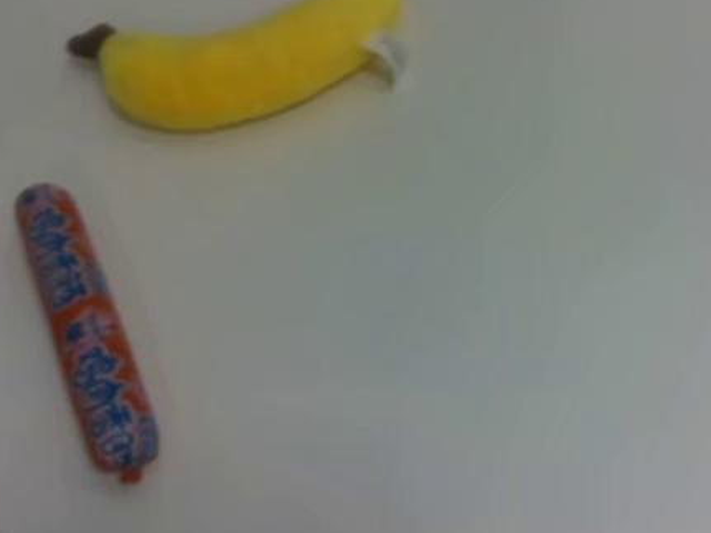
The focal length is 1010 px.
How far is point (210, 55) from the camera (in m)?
0.523
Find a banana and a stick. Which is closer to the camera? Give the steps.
Banana: at (236, 58), depth: about 52.5 cm
Stick: at (88, 327), depth: about 43.5 cm
Comparison: 43.5 < 52.5
Closer to the camera: stick
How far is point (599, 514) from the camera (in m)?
0.403
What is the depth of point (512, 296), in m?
0.472
